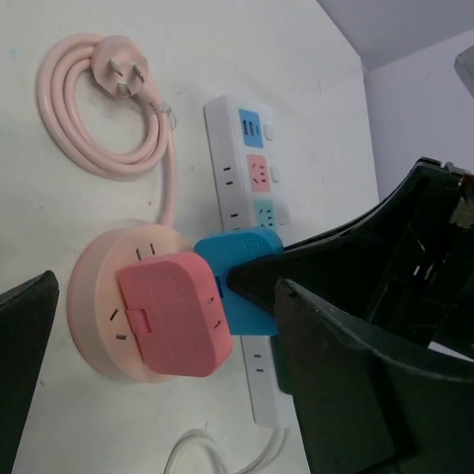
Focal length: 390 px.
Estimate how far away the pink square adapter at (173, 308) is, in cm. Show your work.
Physical span ~ 6.5 cm
Edge pixels: (158, 256), (193, 375)
Apparent span = sqrt((193 - 158)**2 + (375 - 256)**2) = 124 px
Depth = focal length * physical span / apparent span = 390 * 6.5 / 124 = 20.4 cm
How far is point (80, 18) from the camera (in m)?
0.27
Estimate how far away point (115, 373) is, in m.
0.23
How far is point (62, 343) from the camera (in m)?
0.23
